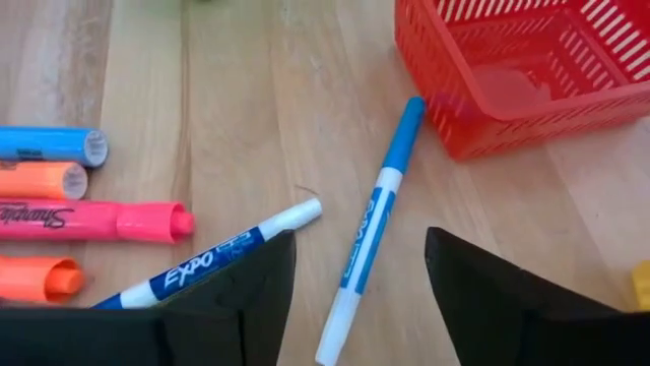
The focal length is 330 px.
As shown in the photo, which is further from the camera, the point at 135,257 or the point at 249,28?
the point at 249,28

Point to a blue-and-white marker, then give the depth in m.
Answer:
(371,224), 0.142 m

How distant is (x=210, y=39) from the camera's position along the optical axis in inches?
7.55

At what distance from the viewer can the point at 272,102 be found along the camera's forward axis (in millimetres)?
175

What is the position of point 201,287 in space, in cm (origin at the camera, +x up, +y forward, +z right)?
(-2.1, 6.7, -2.5)

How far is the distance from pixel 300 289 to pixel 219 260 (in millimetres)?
36

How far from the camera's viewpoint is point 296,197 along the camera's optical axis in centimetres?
15.4

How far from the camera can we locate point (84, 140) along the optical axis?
149 mm

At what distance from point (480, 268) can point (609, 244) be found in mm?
122

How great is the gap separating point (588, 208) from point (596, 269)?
0.029 m

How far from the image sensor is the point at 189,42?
190 millimetres

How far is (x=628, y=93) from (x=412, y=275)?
0.392ft

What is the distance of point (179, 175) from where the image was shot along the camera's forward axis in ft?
0.512

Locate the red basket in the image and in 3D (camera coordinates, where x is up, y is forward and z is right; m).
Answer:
(508, 71), at (0.064, 0.189, 0.105)

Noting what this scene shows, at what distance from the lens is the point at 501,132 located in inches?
5.50

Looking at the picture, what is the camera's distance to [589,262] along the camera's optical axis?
14.6 cm

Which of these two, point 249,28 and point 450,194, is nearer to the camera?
point 450,194

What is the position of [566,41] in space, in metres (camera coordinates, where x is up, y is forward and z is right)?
(0.087, 0.200, 0.147)

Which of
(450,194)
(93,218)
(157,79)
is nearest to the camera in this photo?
(93,218)
